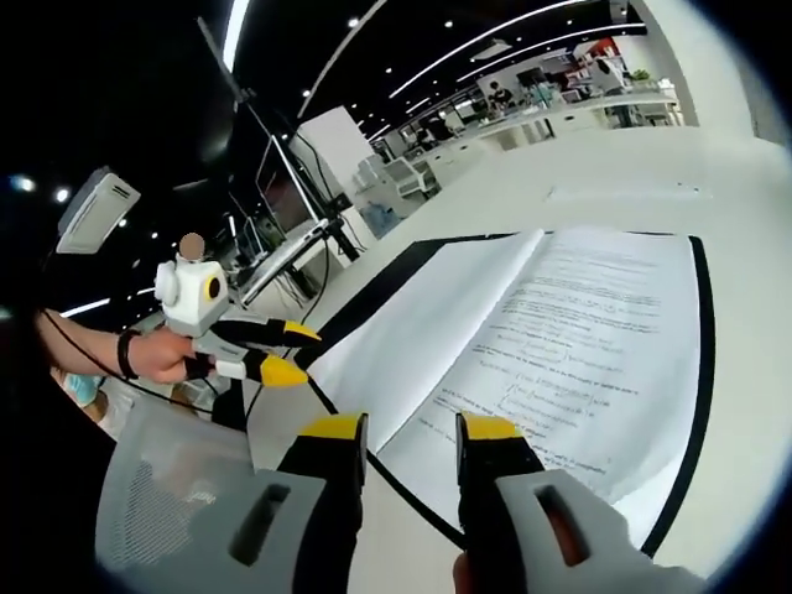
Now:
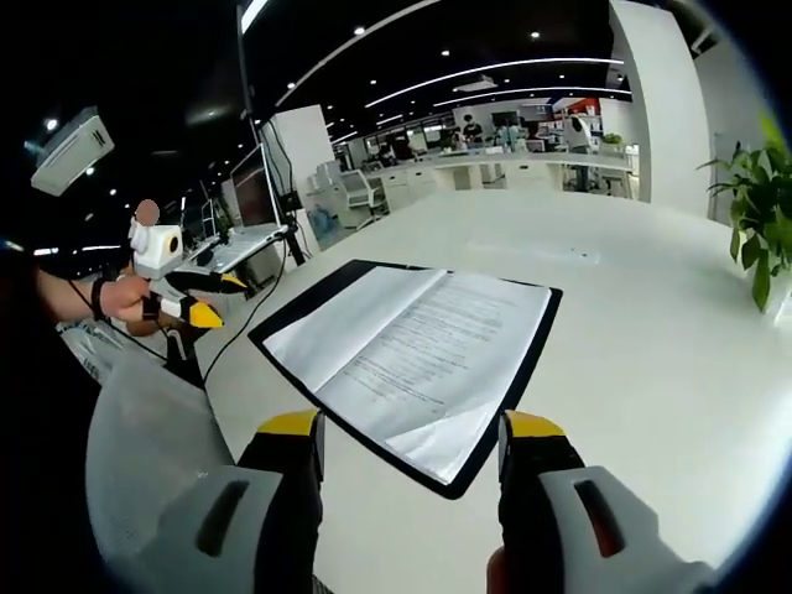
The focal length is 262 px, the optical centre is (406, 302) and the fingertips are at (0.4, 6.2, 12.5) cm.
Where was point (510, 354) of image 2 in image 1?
[686, 350]
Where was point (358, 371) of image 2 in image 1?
[442, 417]
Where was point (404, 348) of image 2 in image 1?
[516, 366]
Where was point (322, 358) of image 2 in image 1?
[386, 391]
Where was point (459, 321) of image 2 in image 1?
[592, 304]
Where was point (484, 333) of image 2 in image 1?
[638, 319]
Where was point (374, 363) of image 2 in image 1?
[468, 399]
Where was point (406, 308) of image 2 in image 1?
[504, 295]
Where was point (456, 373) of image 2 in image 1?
[616, 403]
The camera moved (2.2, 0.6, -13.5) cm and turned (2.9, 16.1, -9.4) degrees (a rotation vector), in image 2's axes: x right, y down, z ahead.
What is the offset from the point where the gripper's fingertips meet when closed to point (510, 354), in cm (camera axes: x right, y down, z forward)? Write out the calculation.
Same point in image 1: (686, 350)
Lens distortion: too large to triangulate
Estimated depth ≈ 26.6 cm
Right of the camera ≈ 11.4 cm
Down from the camera ≈ 5.7 cm
Offset = (right, down, depth) − fingertips = (11.4, 5.7, 26.6) − (0.4, 6.2, 12.5) = (11.0, -0.5, 14.1) cm
Between the fingers? no
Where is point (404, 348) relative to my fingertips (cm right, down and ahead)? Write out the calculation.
Same point in image 1: (516, 366)
Lens distortion: too large to triangulate
Estimated depth ≈ 31.4 cm
Right of the camera = (x − centre x) × depth / focal length = (404 − 406) × 31.4 / 262 = -0.2 cm
Down from the camera = (y − centre y) × depth / focal length = (348 − 302) × 31.4 / 262 = 5.5 cm
Offset = (right, down, depth) − fingertips = (-0.2, 5.5, 31.4) − (0.4, 6.2, 12.5) = (-0.6, -0.7, 18.9) cm
Between the fingers? no
